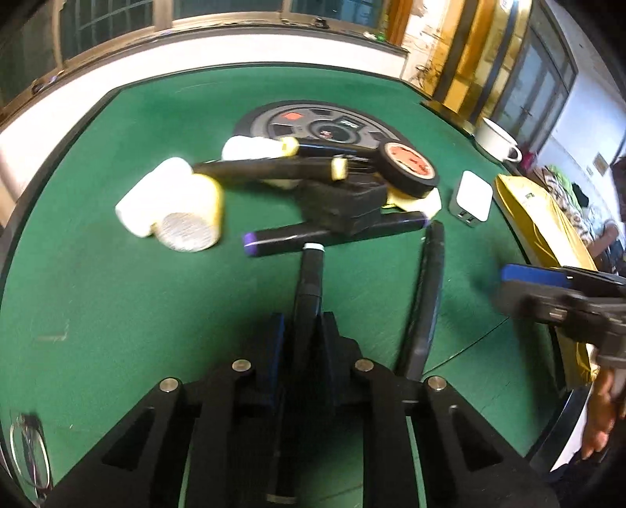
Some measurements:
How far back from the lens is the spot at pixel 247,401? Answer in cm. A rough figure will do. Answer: 7 cm
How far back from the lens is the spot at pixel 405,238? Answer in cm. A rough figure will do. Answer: 18 cm
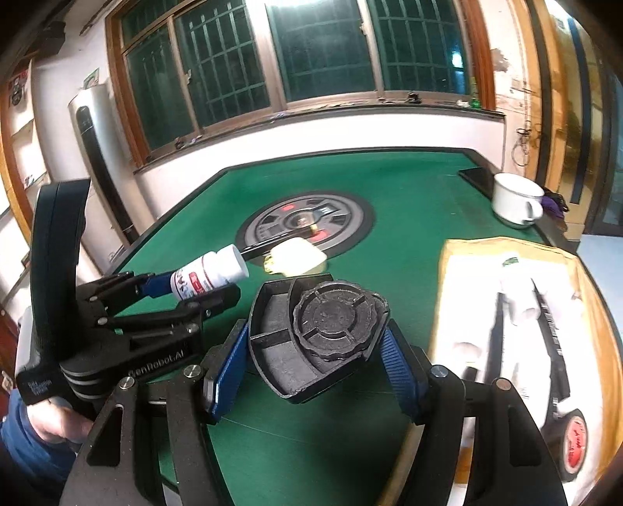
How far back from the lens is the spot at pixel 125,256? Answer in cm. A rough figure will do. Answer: 43 cm
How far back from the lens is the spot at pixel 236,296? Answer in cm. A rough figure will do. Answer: 17 cm
